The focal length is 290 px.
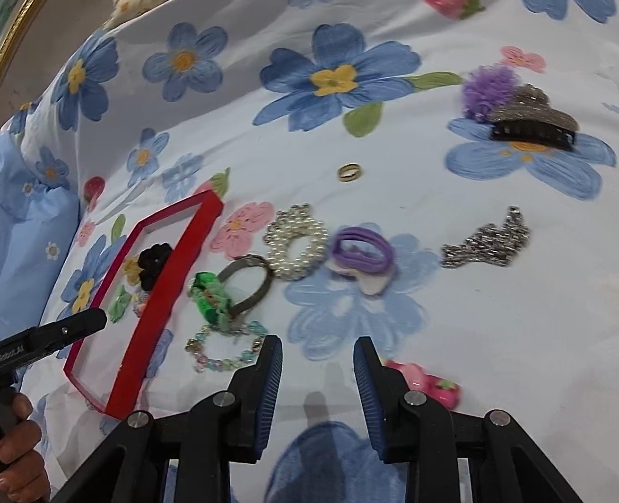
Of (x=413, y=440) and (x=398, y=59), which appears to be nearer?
(x=413, y=440)

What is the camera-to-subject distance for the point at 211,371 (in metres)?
0.201

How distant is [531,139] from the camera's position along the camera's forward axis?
20.1 centimetres

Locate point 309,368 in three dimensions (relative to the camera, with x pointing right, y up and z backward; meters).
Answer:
(0.000, -0.071, -0.167)

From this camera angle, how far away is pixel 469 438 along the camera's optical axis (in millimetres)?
61

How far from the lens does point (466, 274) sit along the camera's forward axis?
163mm

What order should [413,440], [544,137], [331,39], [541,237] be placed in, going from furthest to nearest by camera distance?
1. [331,39]
2. [544,137]
3. [541,237]
4. [413,440]

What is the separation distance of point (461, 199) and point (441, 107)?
0.160m

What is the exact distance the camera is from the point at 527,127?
0.195 metres

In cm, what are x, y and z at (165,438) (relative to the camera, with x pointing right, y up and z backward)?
(-4.1, -5.2, -6.2)

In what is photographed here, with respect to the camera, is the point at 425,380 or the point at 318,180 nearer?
the point at 425,380

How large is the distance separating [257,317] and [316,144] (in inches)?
8.44

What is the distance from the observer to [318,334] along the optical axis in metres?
0.183

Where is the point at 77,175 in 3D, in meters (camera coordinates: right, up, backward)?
(-0.653, 0.225, -0.608)

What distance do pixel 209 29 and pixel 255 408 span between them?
0.599 m

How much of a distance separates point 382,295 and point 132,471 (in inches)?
6.53

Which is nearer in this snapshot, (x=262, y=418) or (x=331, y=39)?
(x=262, y=418)

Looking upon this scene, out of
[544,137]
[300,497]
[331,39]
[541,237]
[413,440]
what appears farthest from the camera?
[331,39]

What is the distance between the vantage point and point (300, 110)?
407mm

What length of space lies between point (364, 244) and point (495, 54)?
1.336 ft

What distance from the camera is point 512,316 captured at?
13.1 cm

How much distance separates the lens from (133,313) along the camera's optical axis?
32.0cm

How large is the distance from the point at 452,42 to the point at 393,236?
0.402 metres
